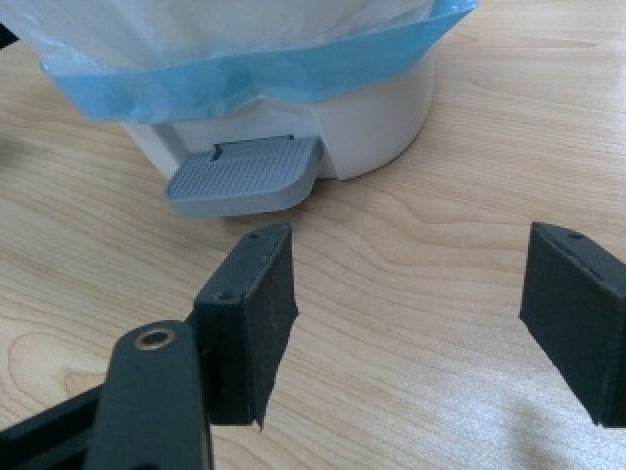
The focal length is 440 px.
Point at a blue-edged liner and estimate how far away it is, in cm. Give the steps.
Pixel: (197, 91)
Edges: (79, 109), (445, 32)
Size in pixels = √((445 - 79)² + (109 - 32)²) = 374 px
Actual size ≈ 15.1 cm
Depth = focal length × actual size / size in pixels = 440 × 15.1 / 374 = 17.8 cm
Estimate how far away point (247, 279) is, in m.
0.08
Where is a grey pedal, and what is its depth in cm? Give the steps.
Pixel: (249, 177)
Edges: (169, 186), (316, 169)
Size in pixels = √((316 - 169)² + (186 - 169)²) = 148 px
Actual size ≈ 6.6 cm
Depth = focal length × actual size / size in pixels = 440 × 6.6 / 148 = 19.6 cm
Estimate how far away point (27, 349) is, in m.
0.19
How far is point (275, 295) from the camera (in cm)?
8.8
